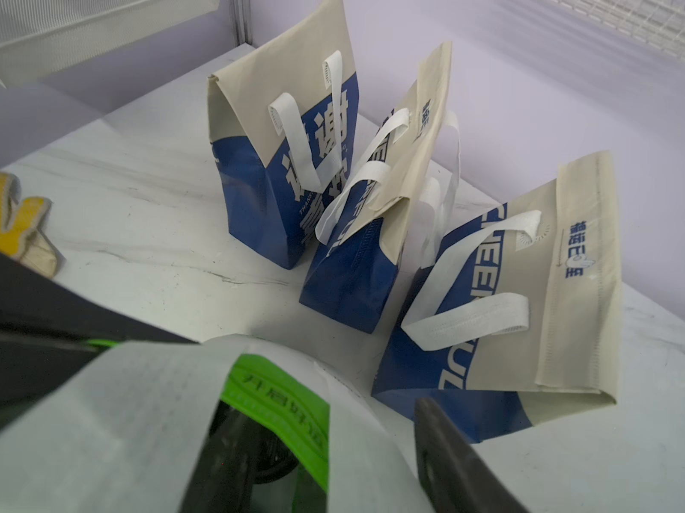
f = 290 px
Along the viewing direction, how far away is the spot at (391, 193)?
Answer:
19.2 cm
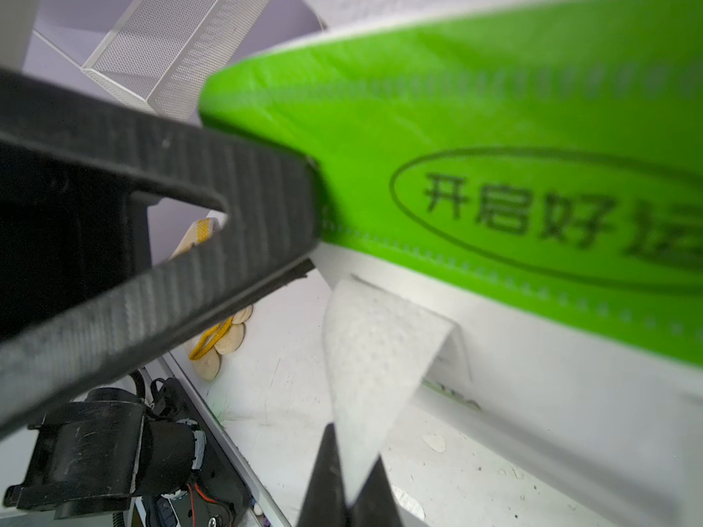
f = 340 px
Along the viewing direction, how far away is the spot at (111, 465)?
Answer:
27.9 cm
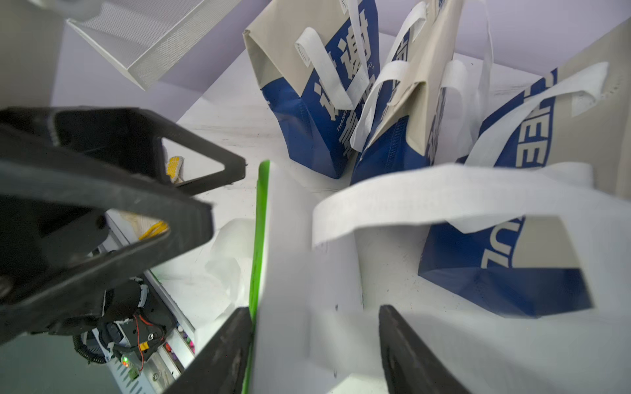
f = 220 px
Along the viewing direction, how far away is the spot at (238, 124)?
Answer:
52.0 cm
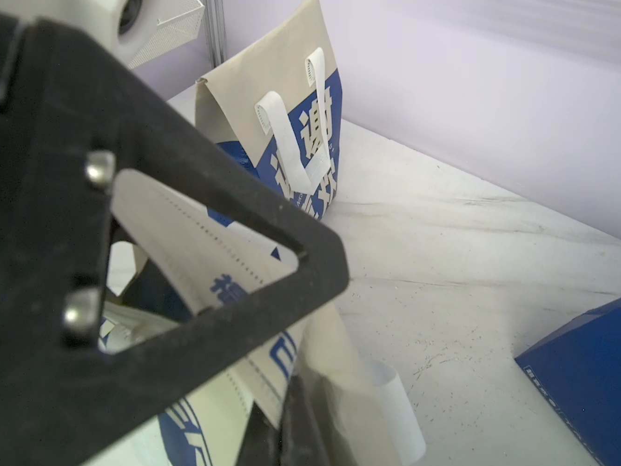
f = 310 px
Along the viewing direction, how far away is the spot at (97, 66)?
Answer:
4.8 cm
